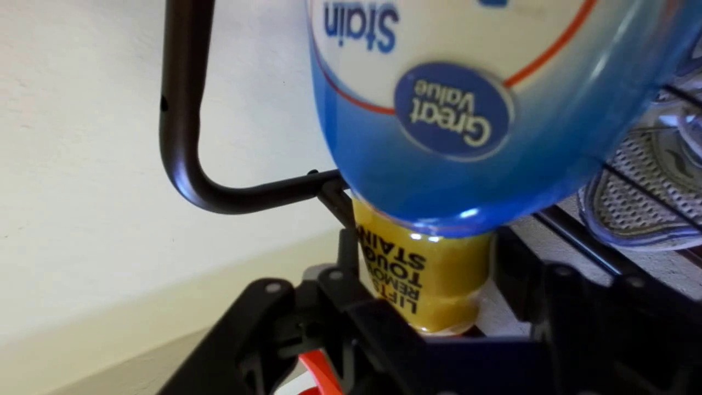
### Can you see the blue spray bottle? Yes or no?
yes

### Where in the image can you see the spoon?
I'd need a view that shows the spoon, and this one doesn't.

